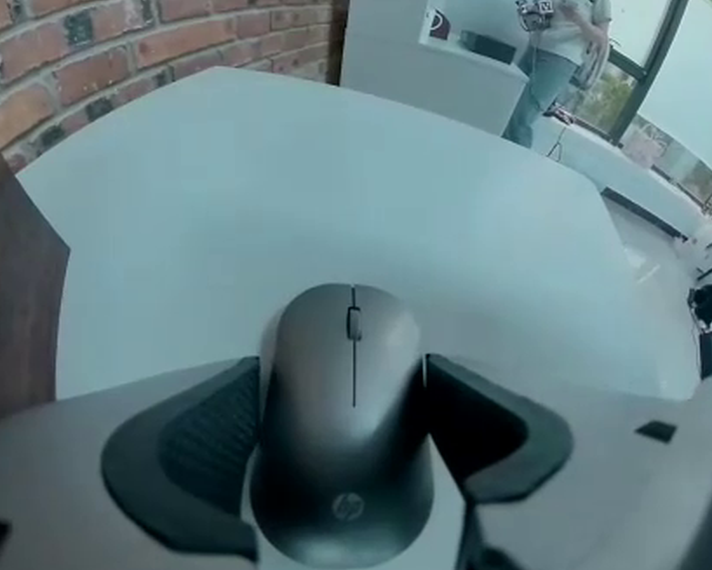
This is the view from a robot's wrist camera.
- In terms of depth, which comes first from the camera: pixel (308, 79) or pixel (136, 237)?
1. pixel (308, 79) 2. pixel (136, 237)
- 2.
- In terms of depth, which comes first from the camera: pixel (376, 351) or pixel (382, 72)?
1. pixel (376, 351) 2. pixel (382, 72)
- 1.
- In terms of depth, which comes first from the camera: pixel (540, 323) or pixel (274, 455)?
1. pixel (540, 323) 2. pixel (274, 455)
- 2.
